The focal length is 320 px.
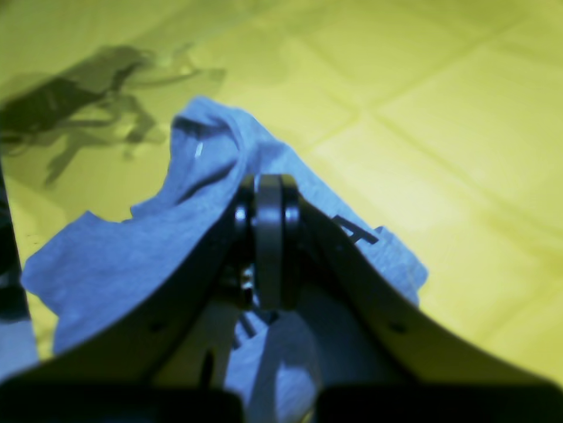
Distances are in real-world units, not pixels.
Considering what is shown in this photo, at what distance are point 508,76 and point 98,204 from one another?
0.44 metres

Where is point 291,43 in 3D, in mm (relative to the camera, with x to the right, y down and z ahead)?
(12, -204, 391)

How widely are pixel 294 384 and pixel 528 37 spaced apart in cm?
43.3

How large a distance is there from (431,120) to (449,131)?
0.02 m

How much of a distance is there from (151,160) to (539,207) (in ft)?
1.19

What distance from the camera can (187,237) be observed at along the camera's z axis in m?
0.27

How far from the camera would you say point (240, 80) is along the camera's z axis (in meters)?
0.37

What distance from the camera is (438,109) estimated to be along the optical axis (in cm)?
32.7

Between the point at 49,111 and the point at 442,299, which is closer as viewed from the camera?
the point at 442,299

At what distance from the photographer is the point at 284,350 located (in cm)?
22.3

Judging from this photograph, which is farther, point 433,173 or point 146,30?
point 146,30

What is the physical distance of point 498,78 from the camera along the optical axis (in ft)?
1.11

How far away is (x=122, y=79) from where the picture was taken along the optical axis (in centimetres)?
39.0

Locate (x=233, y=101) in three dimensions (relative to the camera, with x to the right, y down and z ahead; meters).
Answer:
(-0.053, -0.122, 0.356)

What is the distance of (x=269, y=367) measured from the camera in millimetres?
221

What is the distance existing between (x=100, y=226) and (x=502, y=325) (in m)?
0.34

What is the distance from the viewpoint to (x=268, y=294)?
0.320 ft

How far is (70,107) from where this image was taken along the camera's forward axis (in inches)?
14.82

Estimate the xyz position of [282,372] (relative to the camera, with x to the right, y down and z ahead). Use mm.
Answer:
(1, 110, 220)

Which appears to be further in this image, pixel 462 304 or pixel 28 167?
pixel 28 167

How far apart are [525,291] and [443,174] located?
0.368ft
